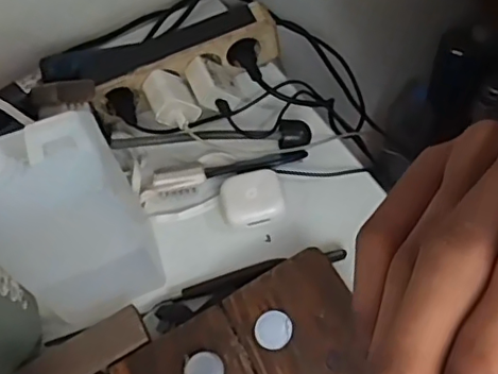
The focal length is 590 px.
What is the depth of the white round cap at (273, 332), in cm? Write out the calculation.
Endpoints: (273, 309), (273, 350)
Real size ≈ 3.0 cm
Apparent size = 350 − 309 = 41 px
Distance = focal length × real size / apparent size = 590 × 3.0 / 41 = 43.2 cm
